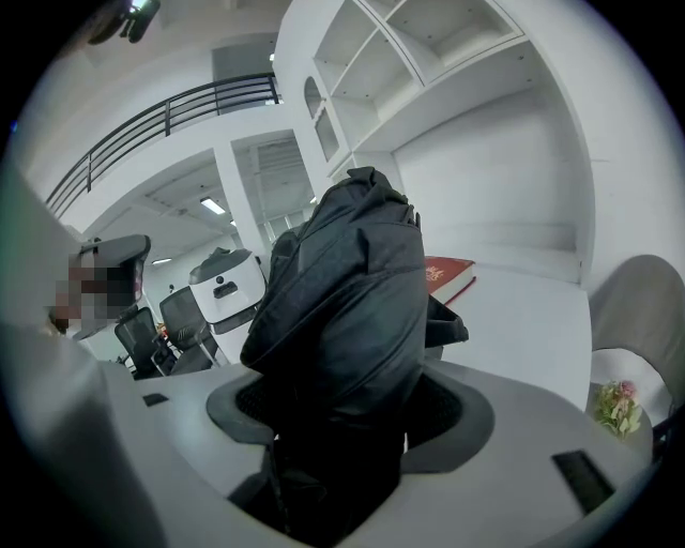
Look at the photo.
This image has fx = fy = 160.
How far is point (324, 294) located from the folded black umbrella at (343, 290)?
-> 0.9 centimetres
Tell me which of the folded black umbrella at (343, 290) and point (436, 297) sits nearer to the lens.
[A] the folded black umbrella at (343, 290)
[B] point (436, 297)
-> A
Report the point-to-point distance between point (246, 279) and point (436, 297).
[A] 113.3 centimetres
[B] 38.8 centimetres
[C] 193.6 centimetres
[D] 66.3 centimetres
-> A
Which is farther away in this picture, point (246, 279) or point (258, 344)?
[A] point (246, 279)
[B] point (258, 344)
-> A
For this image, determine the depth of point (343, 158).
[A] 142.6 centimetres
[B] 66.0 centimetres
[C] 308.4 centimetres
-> B
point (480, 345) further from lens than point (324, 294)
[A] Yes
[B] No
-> A
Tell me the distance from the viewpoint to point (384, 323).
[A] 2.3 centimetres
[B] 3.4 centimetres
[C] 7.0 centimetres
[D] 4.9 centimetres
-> C
